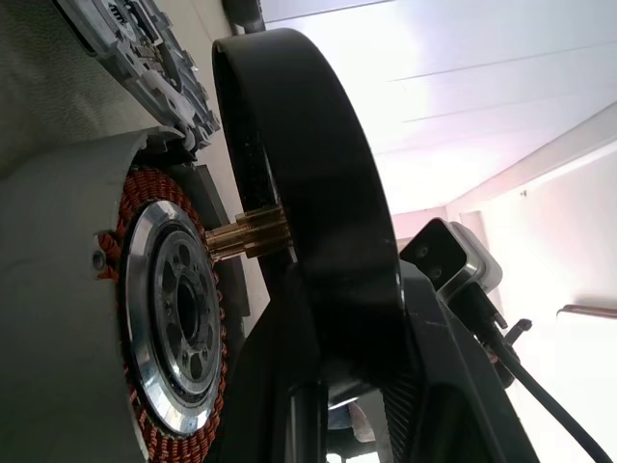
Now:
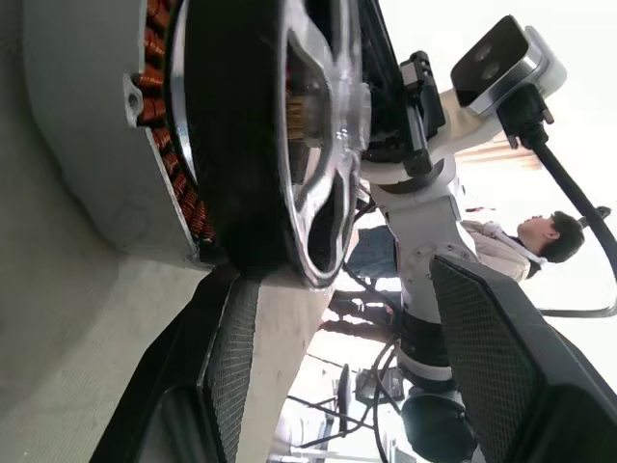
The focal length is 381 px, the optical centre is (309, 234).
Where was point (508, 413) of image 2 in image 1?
on the gripper
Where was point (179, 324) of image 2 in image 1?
on the gripper
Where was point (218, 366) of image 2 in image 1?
on the gripper
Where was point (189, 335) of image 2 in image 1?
on the gripper
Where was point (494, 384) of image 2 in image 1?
on the gripper
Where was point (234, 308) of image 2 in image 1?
on the gripper
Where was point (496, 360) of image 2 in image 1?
on the gripper
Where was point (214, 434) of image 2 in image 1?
on the gripper
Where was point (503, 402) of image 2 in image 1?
on the gripper
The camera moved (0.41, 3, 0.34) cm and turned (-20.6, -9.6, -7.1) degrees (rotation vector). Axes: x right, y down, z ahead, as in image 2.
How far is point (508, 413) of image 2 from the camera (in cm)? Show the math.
Same point in image 1: it moves with the camera, so can't triangulate
Depth by eye ~ 6.4 cm
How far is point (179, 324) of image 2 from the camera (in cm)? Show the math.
Same point in image 1: it moves with the camera, so can't triangulate
Depth by eye ~ 7.2 cm
